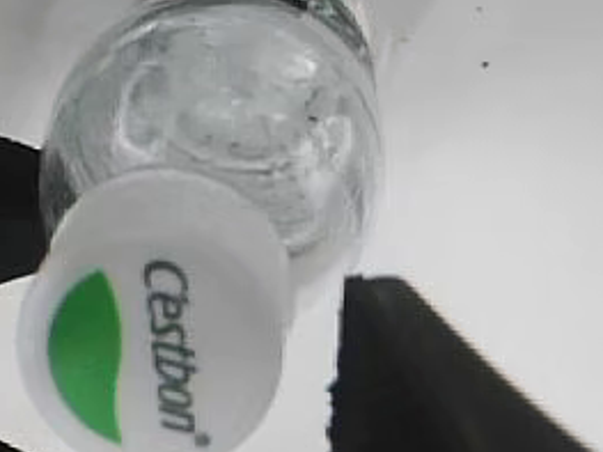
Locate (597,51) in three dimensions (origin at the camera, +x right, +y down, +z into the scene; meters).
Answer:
(0.074, -0.044, 0.293)

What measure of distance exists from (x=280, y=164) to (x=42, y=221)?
0.201ft

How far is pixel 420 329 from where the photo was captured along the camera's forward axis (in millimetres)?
107

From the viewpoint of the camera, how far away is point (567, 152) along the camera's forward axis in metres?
0.30

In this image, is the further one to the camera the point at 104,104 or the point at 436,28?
the point at 436,28

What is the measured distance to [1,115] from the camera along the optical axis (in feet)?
1.03

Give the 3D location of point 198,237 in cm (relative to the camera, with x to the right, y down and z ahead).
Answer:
(-1.1, 0.1, 12.2)

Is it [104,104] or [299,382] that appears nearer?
[104,104]

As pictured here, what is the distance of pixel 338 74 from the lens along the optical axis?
0.20m

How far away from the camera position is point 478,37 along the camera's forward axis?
294 mm

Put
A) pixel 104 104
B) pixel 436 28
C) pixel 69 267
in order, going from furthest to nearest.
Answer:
pixel 436 28 → pixel 104 104 → pixel 69 267

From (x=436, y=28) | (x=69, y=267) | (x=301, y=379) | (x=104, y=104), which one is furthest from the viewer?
(x=301, y=379)

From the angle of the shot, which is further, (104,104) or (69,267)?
(104,104)

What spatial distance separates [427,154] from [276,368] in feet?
0.62

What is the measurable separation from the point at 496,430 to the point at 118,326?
1.89 inches

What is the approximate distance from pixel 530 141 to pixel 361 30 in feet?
0.18

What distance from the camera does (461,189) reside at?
1.014ft

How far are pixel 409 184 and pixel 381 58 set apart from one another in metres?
0.04

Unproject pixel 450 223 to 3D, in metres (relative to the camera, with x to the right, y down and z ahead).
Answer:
(0.040, -0.001, 0.313)

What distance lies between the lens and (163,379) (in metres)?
0.13

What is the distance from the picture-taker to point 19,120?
31.4 centimetres

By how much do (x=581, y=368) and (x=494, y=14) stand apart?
101mm

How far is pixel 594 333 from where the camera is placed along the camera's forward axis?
32.0 cm
